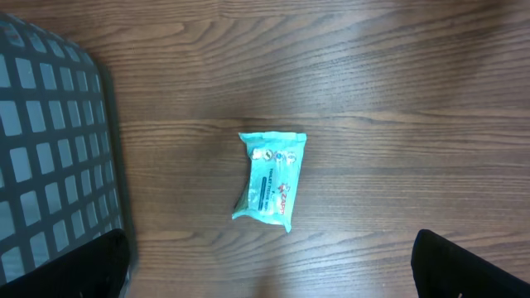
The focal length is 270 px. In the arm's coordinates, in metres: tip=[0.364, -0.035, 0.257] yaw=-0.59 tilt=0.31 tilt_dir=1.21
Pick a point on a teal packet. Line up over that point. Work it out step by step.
Teal packet: pixel (275, 148)
Spot straight below the gripper: (280, 145)
Offset right in the picture ≈ -0.007 m
Offset up in the picture ≈ -0.004 m
Picture right, in the arm's axes = (cos(yaw), sin(yaw)) = (cos(-0.59), sin(-0.59)) = (0.831, -0.556)
Picture up, in the arm's axes = (-sin(yaw), cos(yaw)) = (0.556, 0.831)
Move = offset right · picture right + offset up · picture up = -0.007 · (0.831, -0.556) + (-0.004) · (0.556, 0.831) = (-0.008, 0.001) m
New position = tip + move = (0.364, -0.035) + (-0.008, 0.001) = (0.356, -0.034) m
Distance to move = √((-0.008)² + 0.001²) = 0.008 m
Lined up before moving (within 0.02 m)? 0.008 < 0.02, so yes
